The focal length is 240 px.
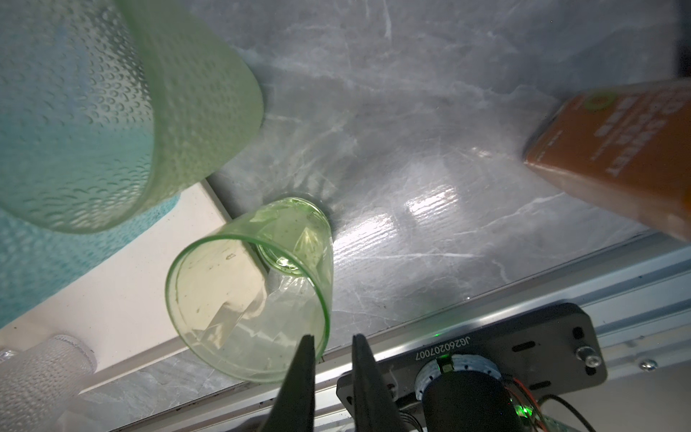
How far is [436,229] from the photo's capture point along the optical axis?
0.16 metres

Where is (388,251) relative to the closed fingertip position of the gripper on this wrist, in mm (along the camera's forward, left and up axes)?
(79, -38, 22)

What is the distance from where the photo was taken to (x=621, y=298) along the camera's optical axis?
0.17 m

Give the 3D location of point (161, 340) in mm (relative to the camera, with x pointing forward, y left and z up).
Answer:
(225, 162, -114)

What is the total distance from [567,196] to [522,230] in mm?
30

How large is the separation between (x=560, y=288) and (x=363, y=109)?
176 millimetres

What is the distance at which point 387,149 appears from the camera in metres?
0.15

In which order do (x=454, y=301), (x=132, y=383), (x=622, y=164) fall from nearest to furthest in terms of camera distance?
(x=622, y=164), (x=454, y=301), (x=132, y=383)

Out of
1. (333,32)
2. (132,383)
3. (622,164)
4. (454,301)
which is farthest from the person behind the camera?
(132,383)

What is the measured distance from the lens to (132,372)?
25.4 centimetres

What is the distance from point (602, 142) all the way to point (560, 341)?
0.490ft

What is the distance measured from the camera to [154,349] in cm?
22.6

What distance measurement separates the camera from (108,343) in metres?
0.24

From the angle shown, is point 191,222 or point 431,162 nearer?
point 431,162

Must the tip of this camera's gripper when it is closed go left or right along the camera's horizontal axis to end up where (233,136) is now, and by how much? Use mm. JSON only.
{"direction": "left", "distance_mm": 44}

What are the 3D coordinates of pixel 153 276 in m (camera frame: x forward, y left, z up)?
(0.203, 0.154, -0.053)

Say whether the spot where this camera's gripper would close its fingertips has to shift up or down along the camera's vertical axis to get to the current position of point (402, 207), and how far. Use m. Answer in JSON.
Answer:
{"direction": "up", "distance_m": 0.051}

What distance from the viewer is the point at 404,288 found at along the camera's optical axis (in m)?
0.18

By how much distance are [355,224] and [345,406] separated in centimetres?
16.8

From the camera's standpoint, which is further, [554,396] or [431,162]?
[554,396]

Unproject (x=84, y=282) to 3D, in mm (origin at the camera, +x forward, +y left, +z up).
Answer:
(214, 223, -61)

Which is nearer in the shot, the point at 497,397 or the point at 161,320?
the point at 497,397

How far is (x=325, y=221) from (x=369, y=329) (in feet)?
0.32

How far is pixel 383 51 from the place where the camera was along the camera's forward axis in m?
0.14

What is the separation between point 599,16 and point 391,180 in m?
0.12

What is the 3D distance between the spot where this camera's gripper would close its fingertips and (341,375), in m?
0.15

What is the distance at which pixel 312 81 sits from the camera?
144mm
